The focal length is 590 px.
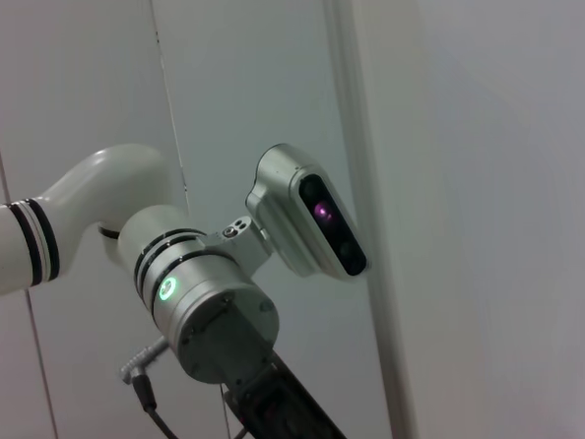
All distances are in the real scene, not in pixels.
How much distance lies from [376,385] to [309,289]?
0.718 ft

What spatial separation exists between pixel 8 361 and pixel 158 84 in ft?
1.849

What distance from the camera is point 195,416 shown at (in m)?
1.068

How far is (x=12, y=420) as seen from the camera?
1058 mm

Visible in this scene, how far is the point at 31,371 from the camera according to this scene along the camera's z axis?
1.060 metres

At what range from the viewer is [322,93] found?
111.2 cm

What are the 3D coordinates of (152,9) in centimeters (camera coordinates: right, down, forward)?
(-25.6, -38.3, 109.7)

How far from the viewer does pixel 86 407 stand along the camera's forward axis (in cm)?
106.4

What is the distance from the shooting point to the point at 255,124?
1.111 metres

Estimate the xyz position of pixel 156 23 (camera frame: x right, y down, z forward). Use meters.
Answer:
(-0.248, -0.358, 1.097)

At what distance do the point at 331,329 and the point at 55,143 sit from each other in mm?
612

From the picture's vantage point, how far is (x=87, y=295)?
3.495ft

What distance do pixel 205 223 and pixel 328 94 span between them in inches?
13.13

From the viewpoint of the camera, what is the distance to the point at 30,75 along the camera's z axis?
110.1 cm

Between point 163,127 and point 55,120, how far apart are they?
0.642 ft

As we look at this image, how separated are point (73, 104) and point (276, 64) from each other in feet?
1.248

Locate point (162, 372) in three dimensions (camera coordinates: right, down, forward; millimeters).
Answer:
(-232, 273, 1066)

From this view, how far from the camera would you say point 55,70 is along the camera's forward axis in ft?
3.624
